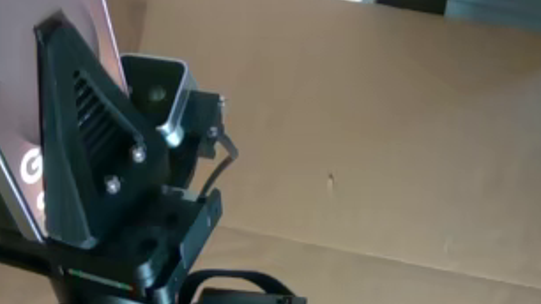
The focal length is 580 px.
Input: how far apart the spot at pixel 303,92 and the spot at pixel 80,114
Answer in cm. Round it.
Output: 76 cm
Input: depth from camera for the spot at pixel 513,281
Answer in cm. Round it.
Output: 91 cm
Input: Measure the straight-line distance from the spot at pixel 60,50 to the spot at pixel 513,281. Answer in cm. Round it.
Output: 88 cm
Input: Does the spot at pixel 352,212 appear deeper in the image than the spot at pixel 115,144? Return a boolean.
Output: True
Input: Depth estimate for the spot at pixel 80,114, please. Answer in cm. Round it.
Output: 22 cm
